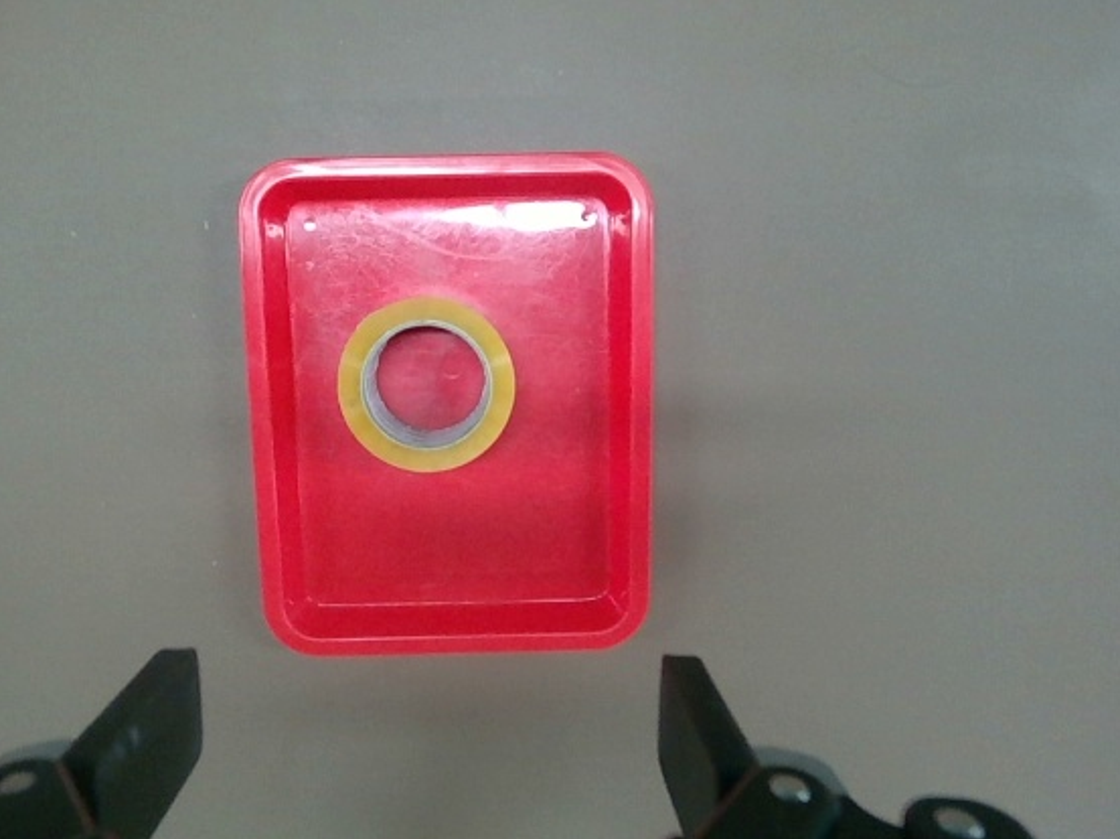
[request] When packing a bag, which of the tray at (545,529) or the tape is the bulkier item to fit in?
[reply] The tray
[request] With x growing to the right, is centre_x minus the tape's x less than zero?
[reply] No
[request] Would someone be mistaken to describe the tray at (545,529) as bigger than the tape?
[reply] No
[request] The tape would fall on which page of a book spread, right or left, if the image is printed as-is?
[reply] Left
